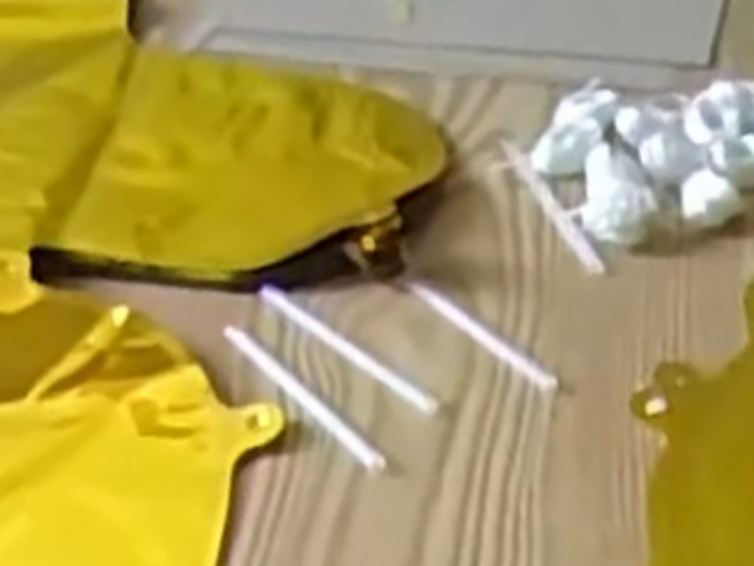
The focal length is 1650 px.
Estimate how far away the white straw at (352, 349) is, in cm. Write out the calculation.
Opposite edges: (261, 288), (436, 411)
Actual size ≈ 6.6 cm
Size in the image = sqrt((436 - 261)^2 + (411 - 288)^2) = 214 px
Distance from the camera = focal length * actual size / size in the image = 1650 * 6.6 / 214 = 50.9 cm
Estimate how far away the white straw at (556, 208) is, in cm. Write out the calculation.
Opposite edges: (503, 139), (601, 274)
Actual size ≈ 5.6 cm
Size in the image = sqrt((601 - 503)^2 + (274 - 139)^2) = 167 px
Distance from the camera = focal length * actual size / size in the image = 1650 * 5.6 / 167 = 55.3 cm
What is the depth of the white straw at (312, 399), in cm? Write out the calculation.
Opposite edges: (225, 326), (385, 471)
Actual size ≈ 6.4 cm
Size in the image = sqrt((385 - 225)^2 + (471 - 326)^2) = 216 px
Distance from the camera = focal length * actual size / size in the image = 1650 * 6.4 / 216 = 48.9 cm
